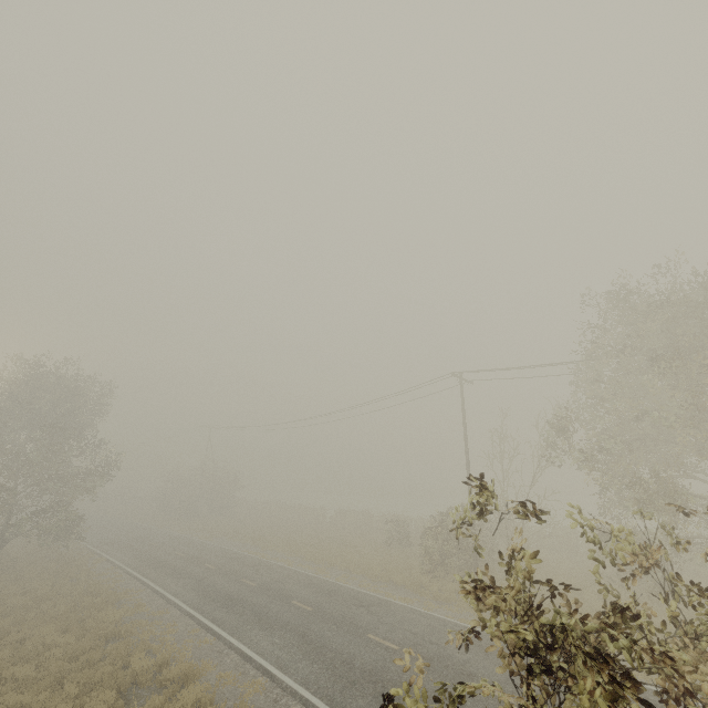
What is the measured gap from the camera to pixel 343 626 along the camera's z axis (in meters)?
14.1

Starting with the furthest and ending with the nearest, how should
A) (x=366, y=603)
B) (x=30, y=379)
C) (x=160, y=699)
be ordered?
(x=30, y=379) > (x=366, y=603) > (x=160, y=699)

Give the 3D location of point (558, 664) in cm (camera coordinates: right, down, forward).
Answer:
(197, 300, 342)

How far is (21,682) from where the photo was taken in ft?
37.0

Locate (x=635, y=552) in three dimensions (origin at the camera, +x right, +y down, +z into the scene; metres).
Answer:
(3.88, 2.73, 4.88)

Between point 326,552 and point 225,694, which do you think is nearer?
point 225,694

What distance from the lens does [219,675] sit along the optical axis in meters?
11.4

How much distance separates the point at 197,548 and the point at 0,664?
17.6 m

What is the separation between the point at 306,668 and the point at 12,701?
26.8ft

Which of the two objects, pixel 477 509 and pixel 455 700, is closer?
pixel 455 700

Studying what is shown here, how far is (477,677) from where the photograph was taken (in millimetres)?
10648

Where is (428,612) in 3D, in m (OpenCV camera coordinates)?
(3.30, 11.43, 15.66)

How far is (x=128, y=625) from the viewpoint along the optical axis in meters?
14.4

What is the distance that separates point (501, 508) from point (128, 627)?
18.6 meters

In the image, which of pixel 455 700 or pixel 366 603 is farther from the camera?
pixel 366 603

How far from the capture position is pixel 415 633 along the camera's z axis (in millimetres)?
13508

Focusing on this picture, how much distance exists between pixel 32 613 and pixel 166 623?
6.68 m

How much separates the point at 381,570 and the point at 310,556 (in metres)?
5.87

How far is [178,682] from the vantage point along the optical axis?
11227 millimetres

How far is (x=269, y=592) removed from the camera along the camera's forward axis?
59.4 feet

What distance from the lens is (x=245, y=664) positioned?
12078 mm

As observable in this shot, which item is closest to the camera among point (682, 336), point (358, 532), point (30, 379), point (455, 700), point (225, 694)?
point (455, 700)
